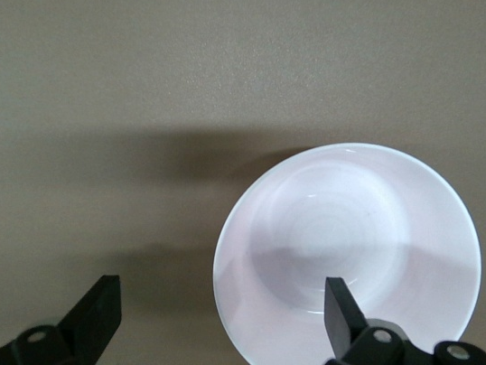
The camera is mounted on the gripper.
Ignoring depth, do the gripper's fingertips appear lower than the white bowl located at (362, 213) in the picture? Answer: Yes
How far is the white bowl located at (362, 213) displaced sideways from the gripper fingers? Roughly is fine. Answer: Right by 7 cm
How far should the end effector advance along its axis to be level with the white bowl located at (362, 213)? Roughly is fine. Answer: Around 3 cm
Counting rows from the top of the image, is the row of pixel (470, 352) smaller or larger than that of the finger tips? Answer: Larger
